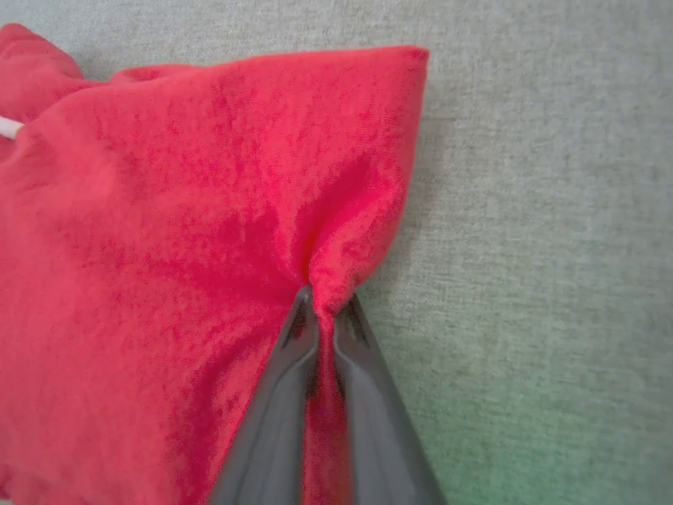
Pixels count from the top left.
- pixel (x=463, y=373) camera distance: 94mm.
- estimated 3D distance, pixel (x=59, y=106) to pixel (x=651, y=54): 190mm.
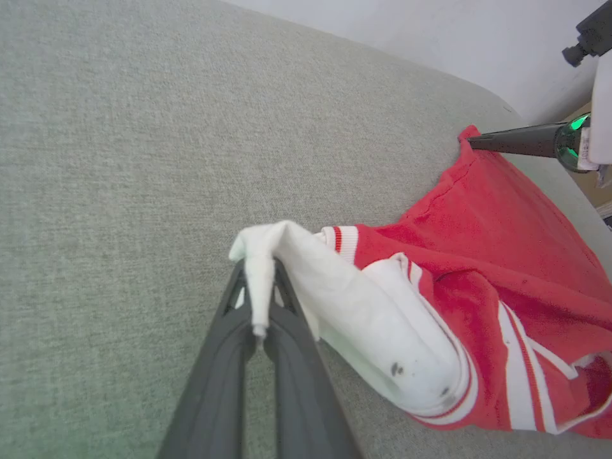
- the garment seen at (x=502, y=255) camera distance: 229mm.
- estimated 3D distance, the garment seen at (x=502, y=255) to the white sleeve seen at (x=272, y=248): 197mm.
